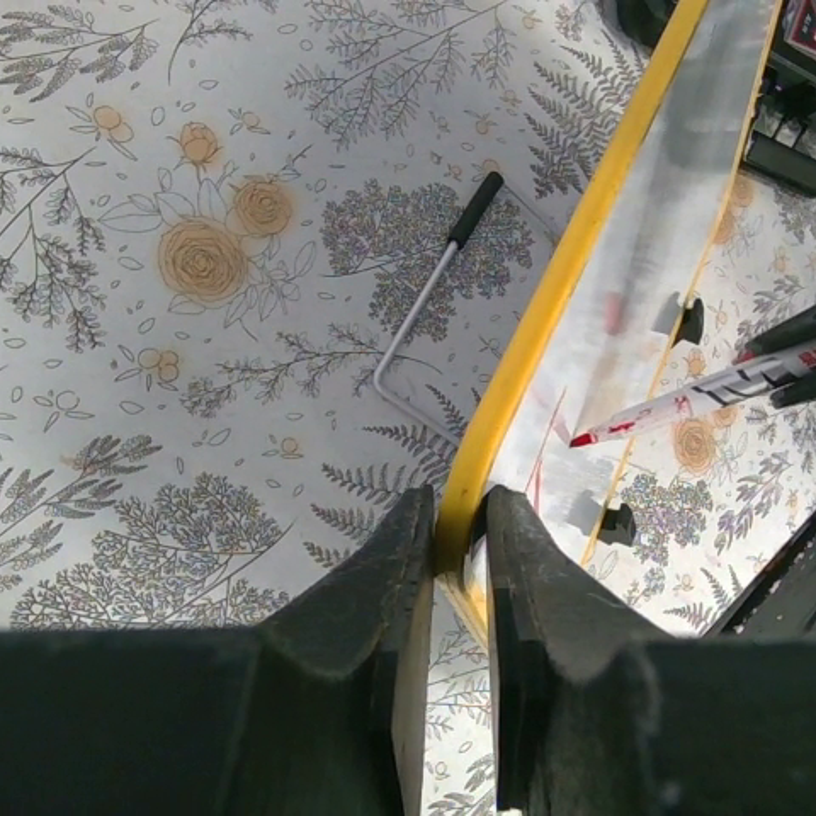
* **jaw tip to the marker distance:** 10.1 centimetres
